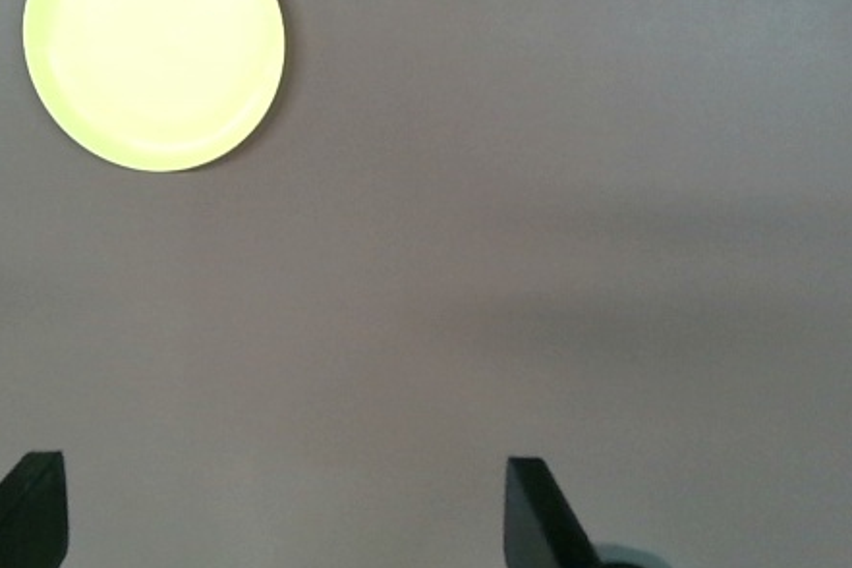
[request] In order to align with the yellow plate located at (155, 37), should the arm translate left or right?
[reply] Left
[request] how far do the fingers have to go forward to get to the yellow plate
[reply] Approx. 39.5cm
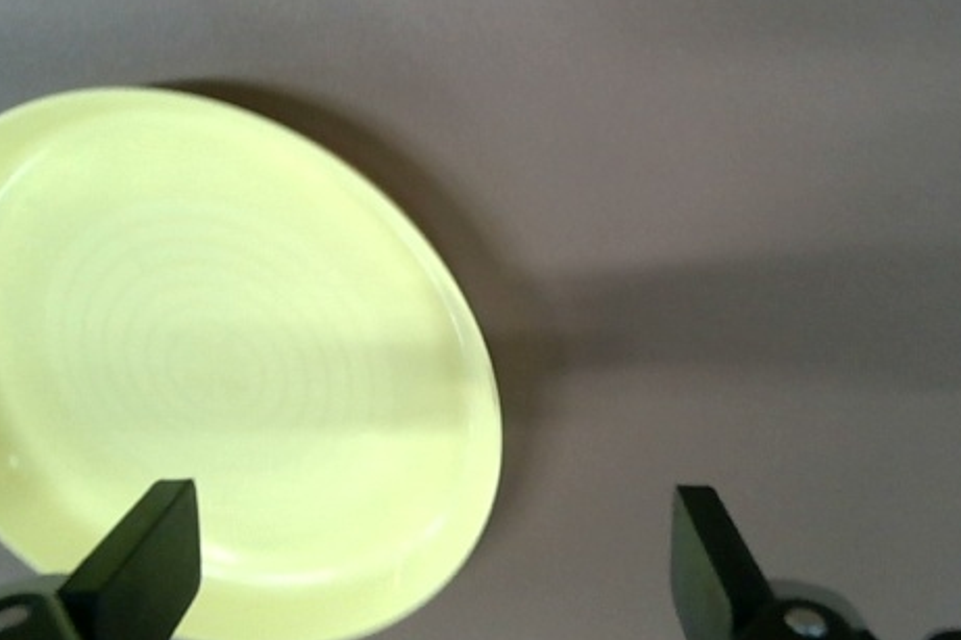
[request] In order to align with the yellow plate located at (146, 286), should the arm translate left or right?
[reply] Left
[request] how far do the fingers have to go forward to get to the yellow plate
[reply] Approx. 7.5cm
